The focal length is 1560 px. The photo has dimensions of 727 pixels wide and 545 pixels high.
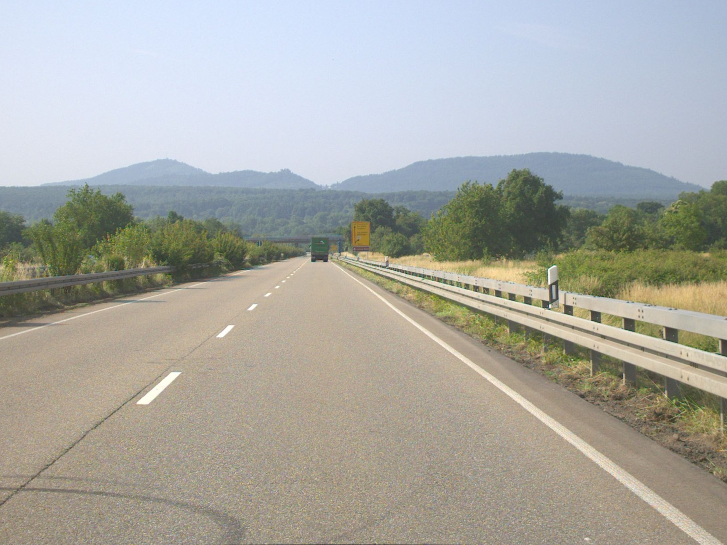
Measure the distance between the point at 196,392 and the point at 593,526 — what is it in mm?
8246

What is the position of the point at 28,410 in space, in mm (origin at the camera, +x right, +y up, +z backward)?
(-3144, -1284, -14557)

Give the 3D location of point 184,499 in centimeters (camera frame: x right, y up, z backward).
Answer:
(-110, -139, -954)

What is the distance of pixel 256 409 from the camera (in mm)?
14619

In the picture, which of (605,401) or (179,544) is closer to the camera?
(179,544)

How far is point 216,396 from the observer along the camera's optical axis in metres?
15.9

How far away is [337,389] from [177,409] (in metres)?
2.59

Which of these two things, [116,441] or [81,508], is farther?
[116,441]

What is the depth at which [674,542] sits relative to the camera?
822 cm

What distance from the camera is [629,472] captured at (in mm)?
10655

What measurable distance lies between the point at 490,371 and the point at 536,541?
444 inches

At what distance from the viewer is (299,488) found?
390 inches

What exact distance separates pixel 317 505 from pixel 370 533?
94 centimetres

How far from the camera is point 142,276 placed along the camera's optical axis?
197 feet

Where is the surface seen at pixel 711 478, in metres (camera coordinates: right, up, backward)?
(2.31, -1.36, -10.37)

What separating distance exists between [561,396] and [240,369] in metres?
4.93

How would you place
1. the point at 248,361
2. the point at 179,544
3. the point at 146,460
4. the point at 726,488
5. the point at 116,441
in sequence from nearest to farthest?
the point at 179,544 → the point at 726,488 → the point at 146,460 → the point at 116,441 → the point at 248,361

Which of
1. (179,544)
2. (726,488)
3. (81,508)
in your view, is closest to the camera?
(179,544)

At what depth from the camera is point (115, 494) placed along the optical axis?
9.67 metres

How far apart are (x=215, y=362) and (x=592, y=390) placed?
5.83 m

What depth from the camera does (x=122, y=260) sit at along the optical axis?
56798 millimetres

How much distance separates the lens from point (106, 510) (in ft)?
29.6

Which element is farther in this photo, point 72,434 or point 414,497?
point 72,434
